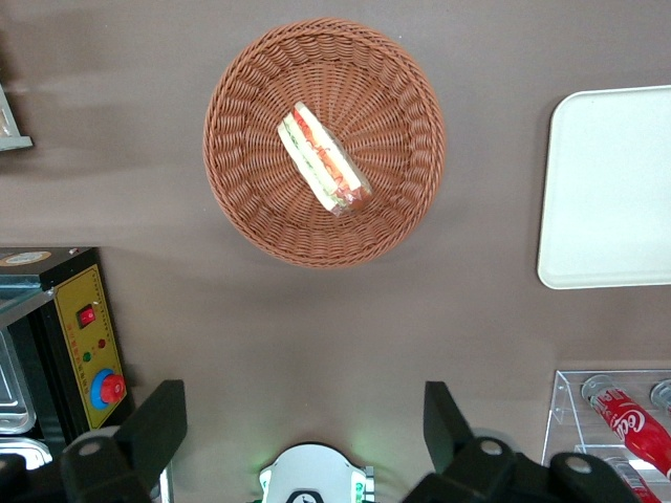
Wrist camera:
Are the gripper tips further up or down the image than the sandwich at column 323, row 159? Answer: In the image, the gripper tips appear further down.
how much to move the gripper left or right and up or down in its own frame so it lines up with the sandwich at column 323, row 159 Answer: To center the sandwich at column 323, row 159 on the tool axis, the gripper moves 0.3 cm left and 11.0 cm up.
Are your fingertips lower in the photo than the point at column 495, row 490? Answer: No.
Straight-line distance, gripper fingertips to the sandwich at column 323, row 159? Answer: Measured at the fingertips, my distance to the sandwich at column 323, row 159 is 32.9 cm.
